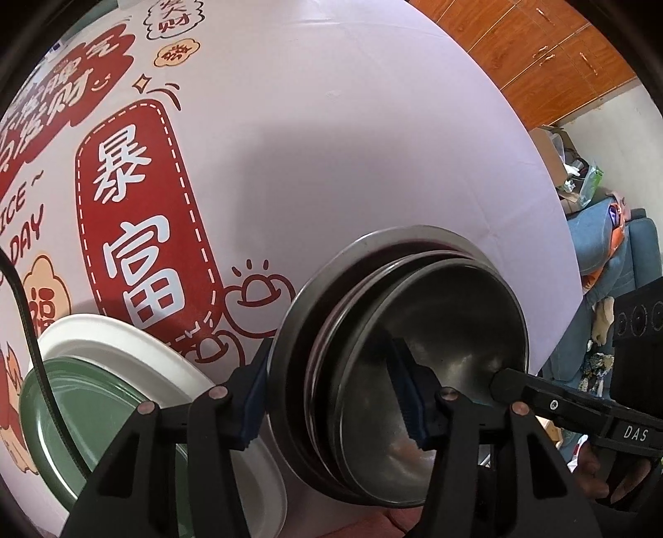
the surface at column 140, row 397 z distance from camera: 95mm.
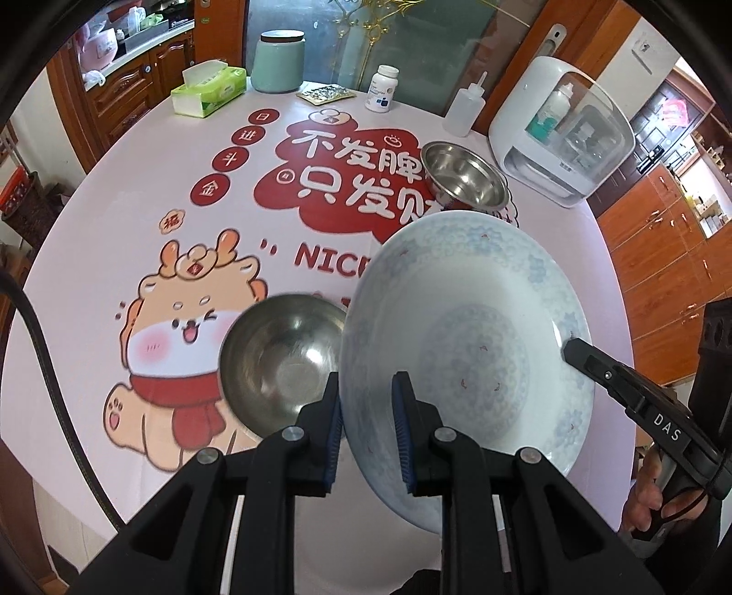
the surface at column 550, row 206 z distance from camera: 496mm.
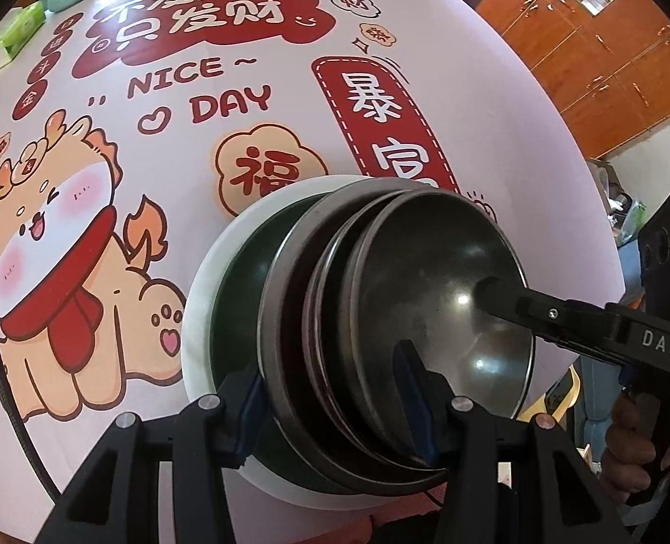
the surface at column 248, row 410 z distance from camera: 80mm.
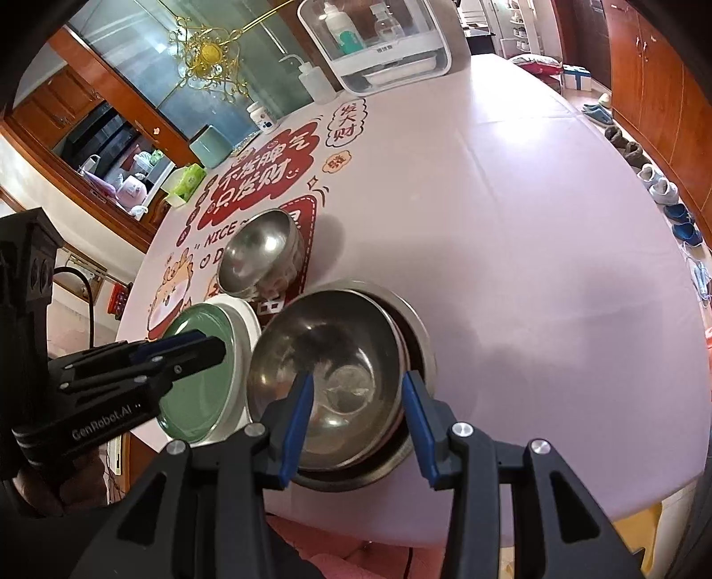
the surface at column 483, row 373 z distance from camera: 182mm.
